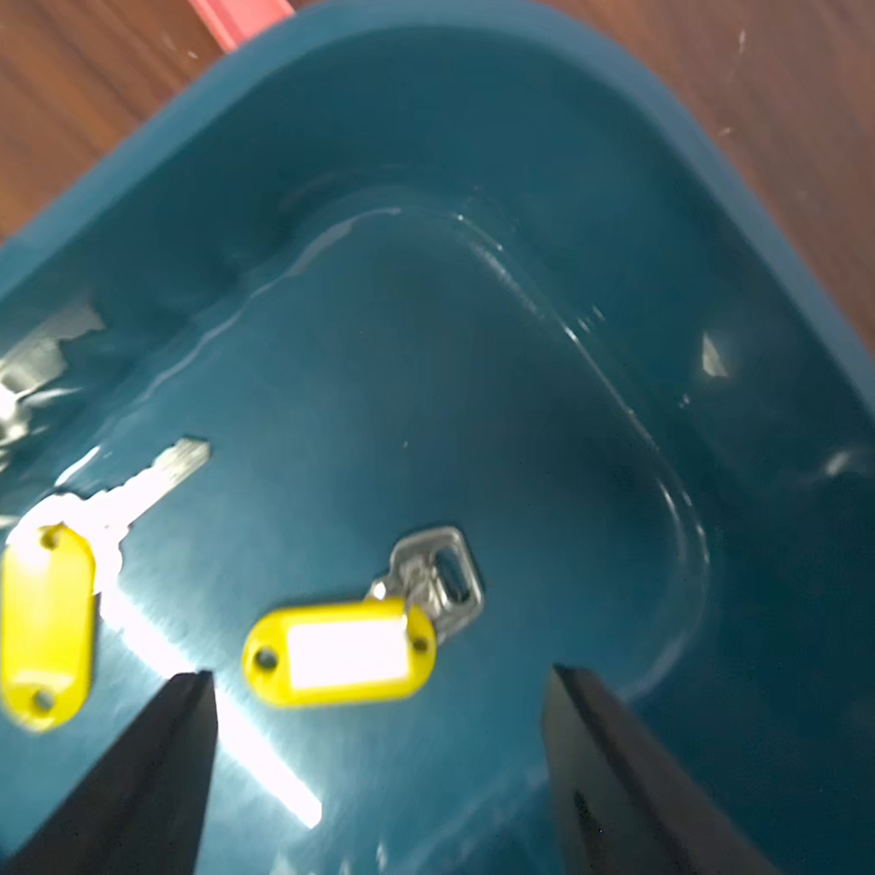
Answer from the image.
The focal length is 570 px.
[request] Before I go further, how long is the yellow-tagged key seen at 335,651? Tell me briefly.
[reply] 50mm.
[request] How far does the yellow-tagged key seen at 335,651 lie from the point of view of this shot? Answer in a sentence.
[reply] It's 147mm away.
